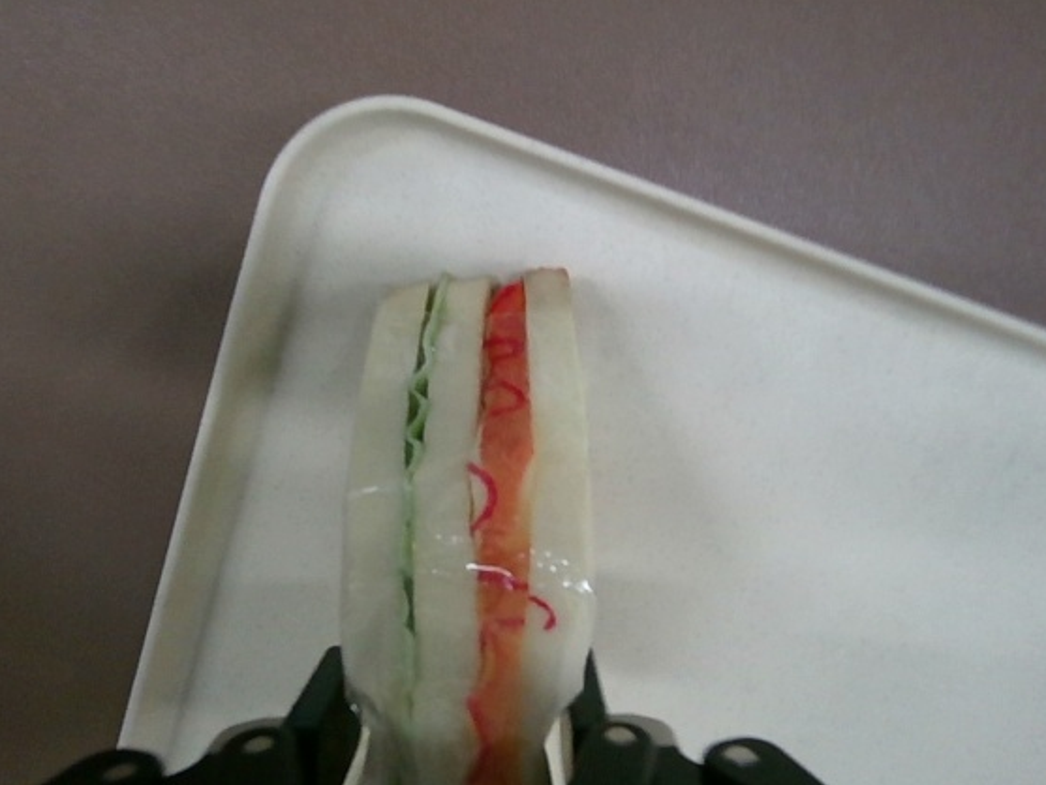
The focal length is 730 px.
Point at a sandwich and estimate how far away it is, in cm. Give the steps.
Location: (468, 492)
Edges: (344, 549), (590, 549)
Size in pixels = 590 − 344 = 246 px
True size ≈ 4.4 cm
Depth = focal length × true size / size in pixels = 730 × 4.4 / 246 = 13.1 cm
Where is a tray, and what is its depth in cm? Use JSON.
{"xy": [853, 549], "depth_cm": 20.1}
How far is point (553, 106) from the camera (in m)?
0.18
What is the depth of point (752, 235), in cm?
18.7
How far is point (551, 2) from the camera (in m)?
0.18
